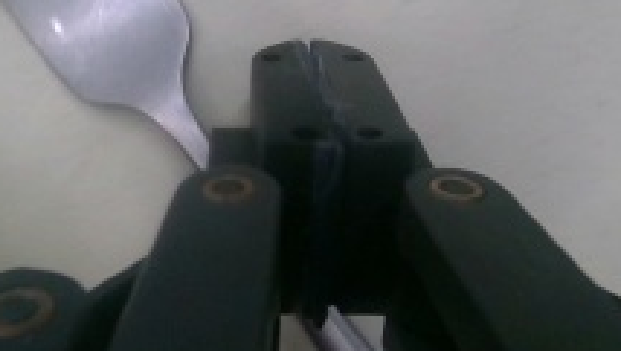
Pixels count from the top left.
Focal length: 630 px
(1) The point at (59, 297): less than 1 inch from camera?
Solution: No
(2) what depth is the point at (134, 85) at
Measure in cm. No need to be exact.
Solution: 10 centimetres
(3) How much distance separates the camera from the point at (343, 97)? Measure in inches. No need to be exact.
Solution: 4 inches
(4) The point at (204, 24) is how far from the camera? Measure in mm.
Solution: 105 millimetres
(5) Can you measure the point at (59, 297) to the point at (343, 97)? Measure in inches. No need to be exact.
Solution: 2 inches
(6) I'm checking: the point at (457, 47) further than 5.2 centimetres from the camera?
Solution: Yes
